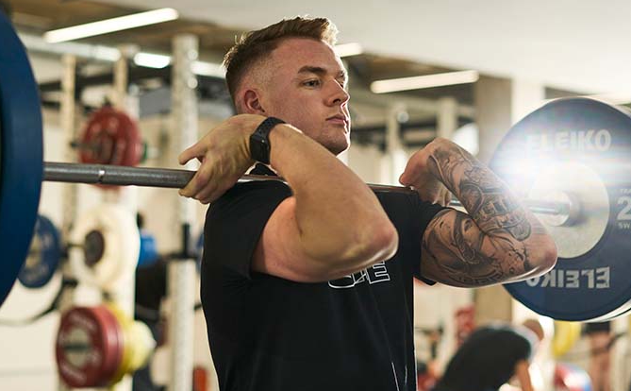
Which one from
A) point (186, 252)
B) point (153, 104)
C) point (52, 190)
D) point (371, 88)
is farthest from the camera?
point (371, 88)

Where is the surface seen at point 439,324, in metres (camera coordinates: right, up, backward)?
(1.14, -1.19, -9.29)

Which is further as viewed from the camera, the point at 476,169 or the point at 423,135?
the point at 423,135

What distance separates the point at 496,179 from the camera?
1772 millimetres

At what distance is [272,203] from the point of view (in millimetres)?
1507

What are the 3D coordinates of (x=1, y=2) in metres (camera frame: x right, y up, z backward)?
(-1.80, 1.11, -5.81)

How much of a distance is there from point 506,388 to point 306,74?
4.54 ft

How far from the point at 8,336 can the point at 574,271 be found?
221 inches

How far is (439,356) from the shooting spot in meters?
8.71

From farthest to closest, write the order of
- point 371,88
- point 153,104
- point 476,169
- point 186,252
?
1. point 371,88
2. point 153,104
3. point 186,252
4. point 476,169

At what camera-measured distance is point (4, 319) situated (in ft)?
22.8

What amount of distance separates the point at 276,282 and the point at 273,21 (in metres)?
3.61

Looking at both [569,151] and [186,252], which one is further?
[186,252]

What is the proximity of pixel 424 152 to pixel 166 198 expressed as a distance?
254 inches

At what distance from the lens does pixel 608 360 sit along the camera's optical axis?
30.5 ft

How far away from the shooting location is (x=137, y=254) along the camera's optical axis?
4.80 meters

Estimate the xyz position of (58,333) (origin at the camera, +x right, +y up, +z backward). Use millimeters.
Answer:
(-1273, -683, -4997)

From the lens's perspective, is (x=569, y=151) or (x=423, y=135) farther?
(x=423, y=135)

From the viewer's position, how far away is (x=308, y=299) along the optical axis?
1.51 meters

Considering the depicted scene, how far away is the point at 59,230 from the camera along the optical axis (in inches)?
197

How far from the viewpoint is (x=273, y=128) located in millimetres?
1466

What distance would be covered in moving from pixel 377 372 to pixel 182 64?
3.53 m

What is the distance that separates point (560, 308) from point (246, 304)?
32.8 inches
